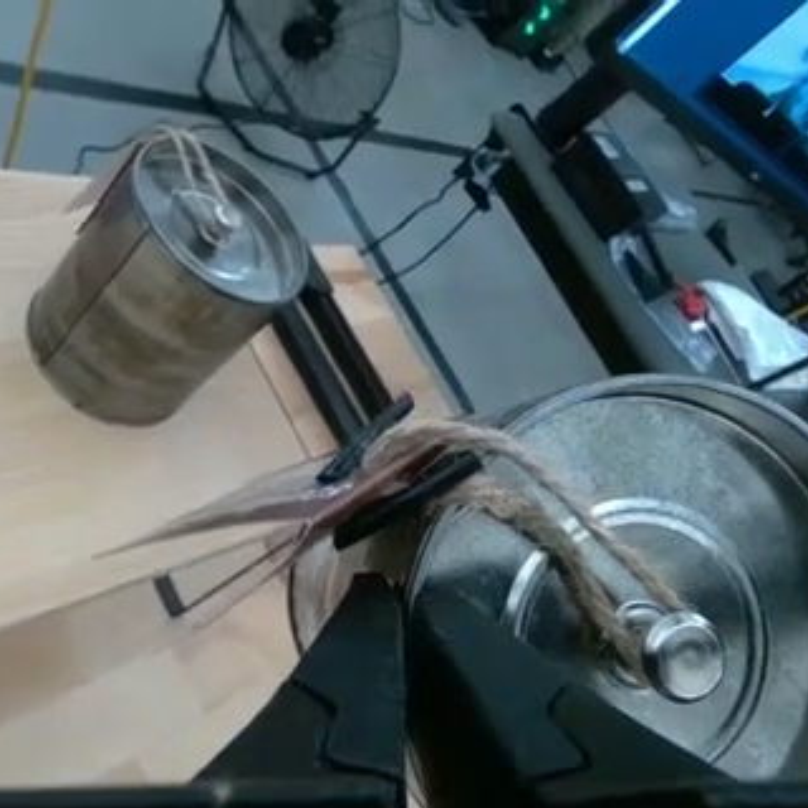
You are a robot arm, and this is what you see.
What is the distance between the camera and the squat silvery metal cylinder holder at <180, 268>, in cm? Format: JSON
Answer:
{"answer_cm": 27.5}
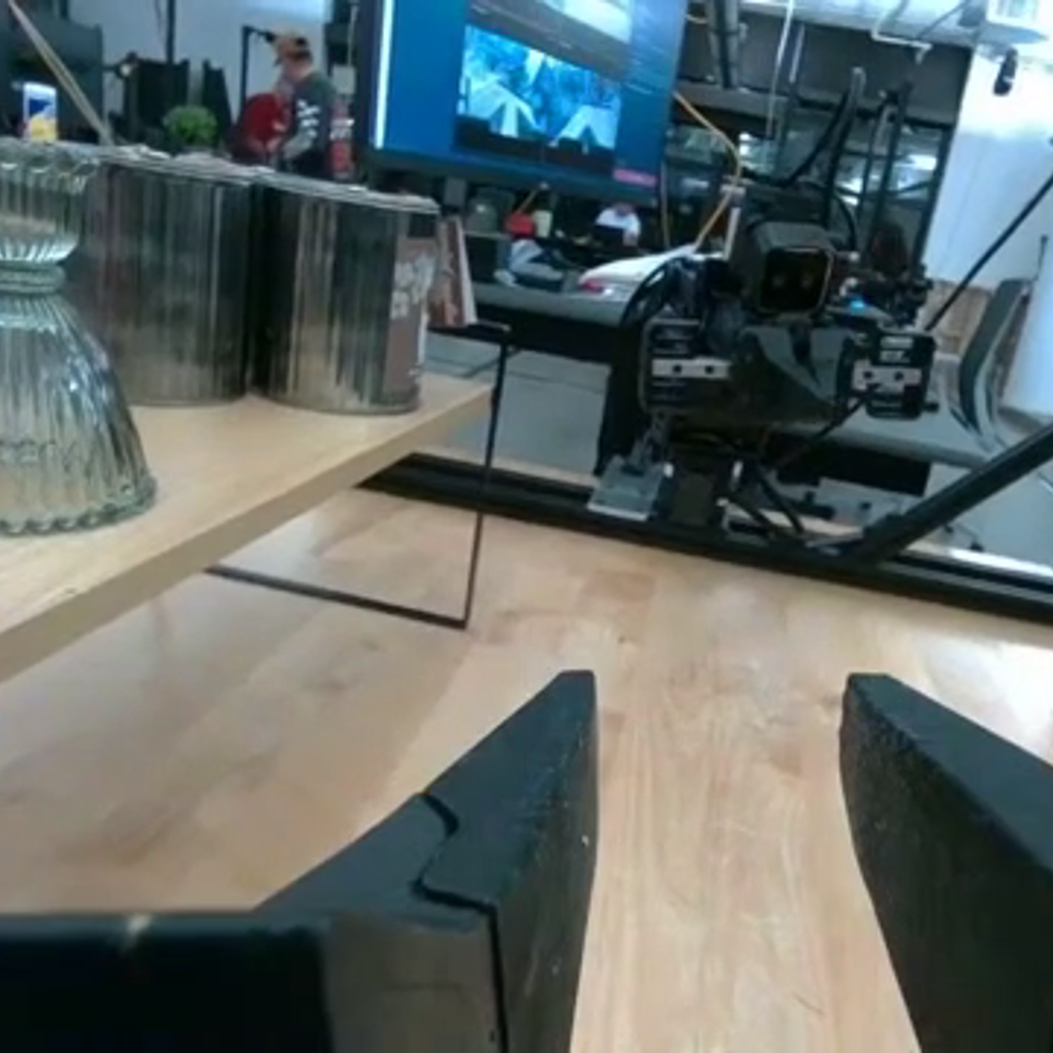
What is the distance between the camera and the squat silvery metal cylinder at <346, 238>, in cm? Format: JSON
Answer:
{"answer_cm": 38.2}
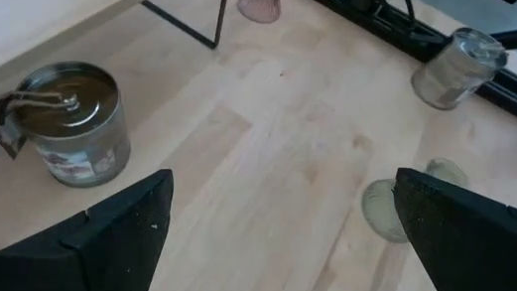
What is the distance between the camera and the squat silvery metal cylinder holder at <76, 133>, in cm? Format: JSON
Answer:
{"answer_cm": 23.5}
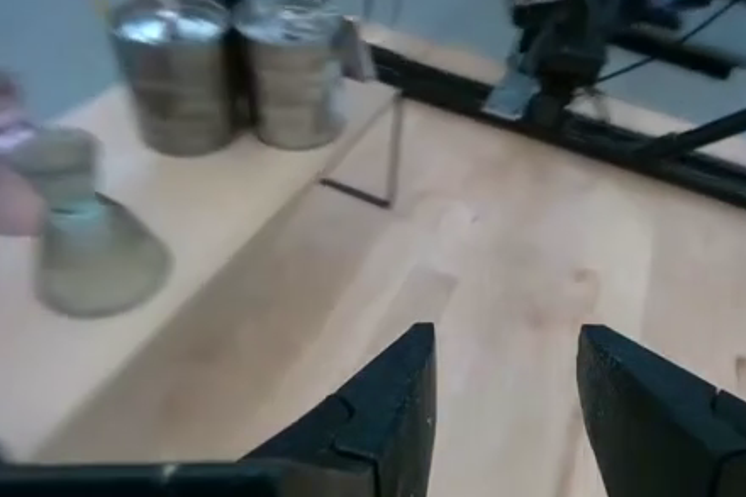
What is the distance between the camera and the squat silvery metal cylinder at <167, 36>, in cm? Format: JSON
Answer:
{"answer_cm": 35.9}
